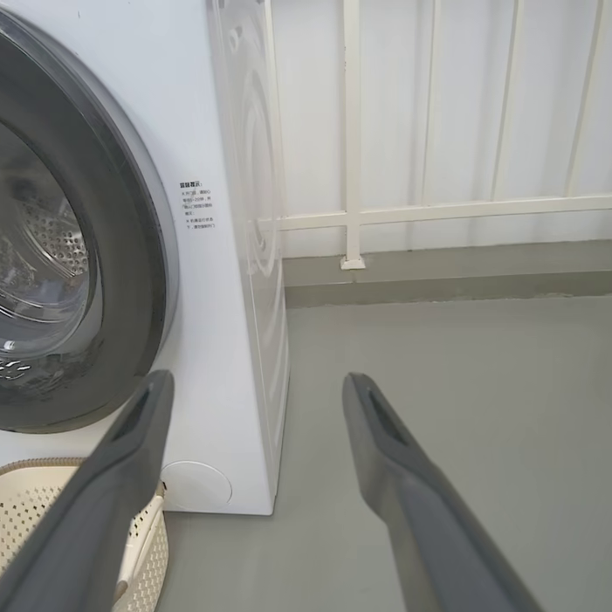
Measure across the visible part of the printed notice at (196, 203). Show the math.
True span ≈ 4.6 cm
Endpoints: (194, 181), (200, 229)
Apparent span = √((200 − 194)² + (229 − 181)²) = 48 px
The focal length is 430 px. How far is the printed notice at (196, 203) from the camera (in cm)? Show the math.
Distance = focal length × true span / apparent span = 430 × 4.6 / 48 = 41.2 cm
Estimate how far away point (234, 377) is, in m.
0.497
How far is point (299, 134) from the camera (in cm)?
108.7
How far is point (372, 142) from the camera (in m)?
1.124
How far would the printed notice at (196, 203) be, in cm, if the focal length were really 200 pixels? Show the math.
Distance = focal length × true span / apparent span = 200 × 4.6 / 48 = 19.2 cm
